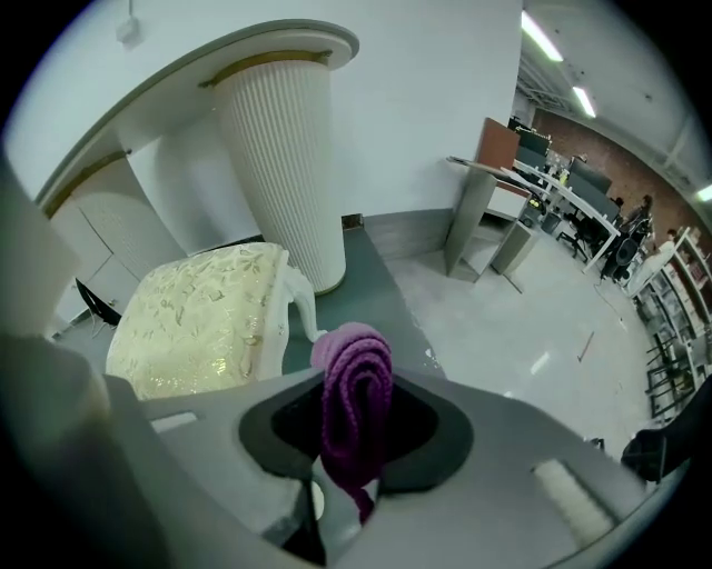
**Question:** Please give distance of the surface at (498, 270) from the surface at (505, 215). Answer in a sentence.
**Answer:** The estimated distance from the surface at (505, 215) to the surface at (498, 270) is 64.1 centimetres.

**Question:** How far is the surface at (505, 215) from where the picture was taken? Answer in a sentence.
**Answer:** In camera coordinates, the surface at (505, 215) has a depth of 65.5 centimetres.

**Question:** What's the extra depth of the surface at (438, 319) beyond the surface at (282, 222)? Answer in a sentence.
**Answer:** The surface at (438, 319) is farther from the camera than the surface at (282, 222) by 48.3 centimetres.

